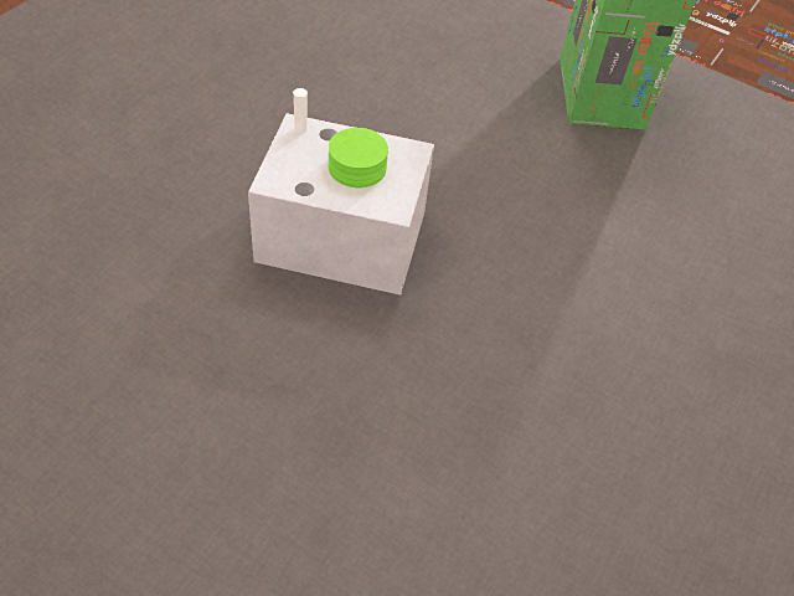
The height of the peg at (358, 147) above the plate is 1.7 cm.
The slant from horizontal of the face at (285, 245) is 90 degrees.
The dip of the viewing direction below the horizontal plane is 51 degrees.
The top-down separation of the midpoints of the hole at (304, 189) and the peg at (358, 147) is 3.8 cm.
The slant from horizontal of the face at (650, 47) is 90 degrees.
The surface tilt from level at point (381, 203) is 0 degrees.
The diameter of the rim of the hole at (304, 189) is 1.2 cm.
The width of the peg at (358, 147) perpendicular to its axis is 3.7 cm.
